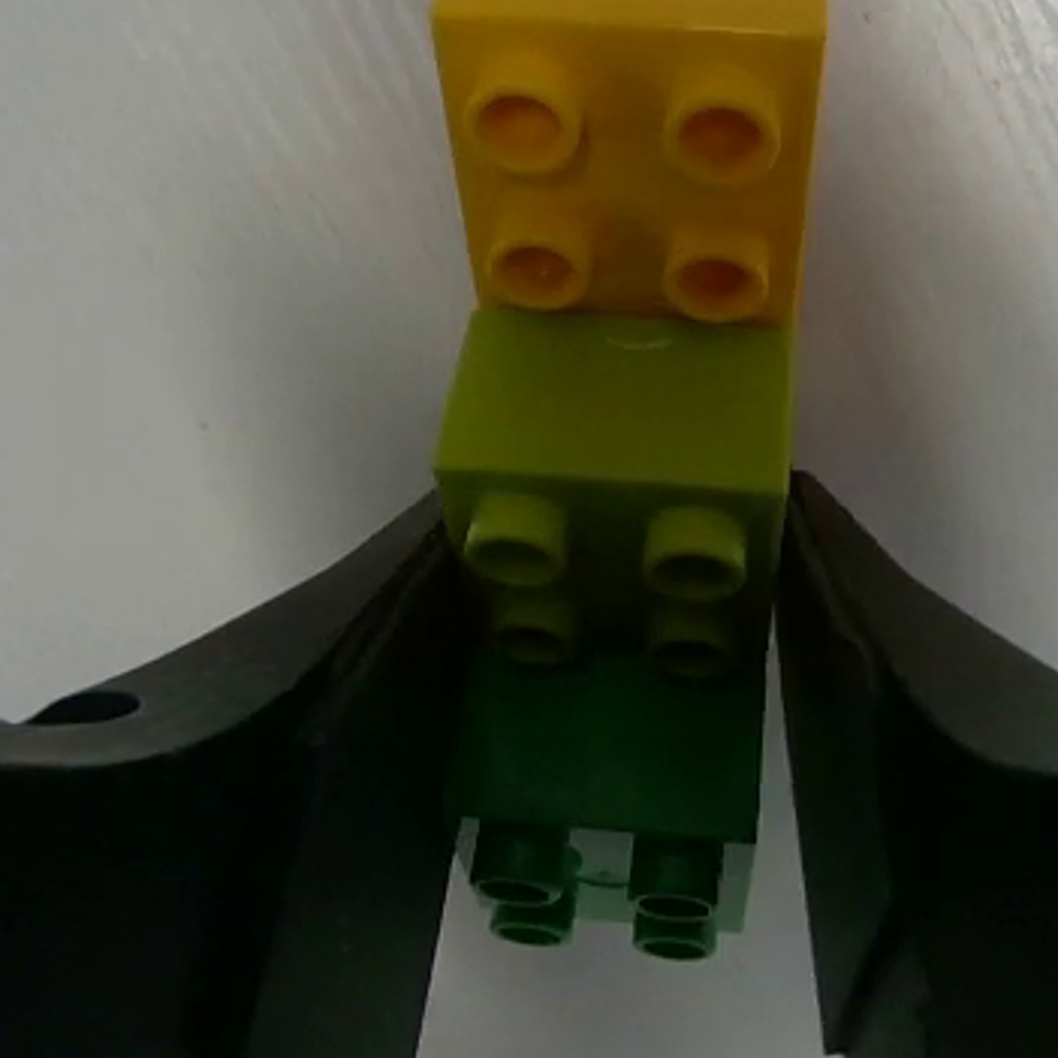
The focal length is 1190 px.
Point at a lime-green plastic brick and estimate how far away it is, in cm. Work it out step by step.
Pixel: (613, 453)
Opposite edges: (436, 475), (781, 506)
Span in the image = √((781 − 436)² + (506 − 475)²) = 346 px
True span ≈ 3.1 cm
Distance from the camera = focal length × true span / span in the image = 1190 × 3.1 / 346 = 10.7 cm
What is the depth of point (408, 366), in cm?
15.6
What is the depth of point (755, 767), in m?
0.120
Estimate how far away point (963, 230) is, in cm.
14.1
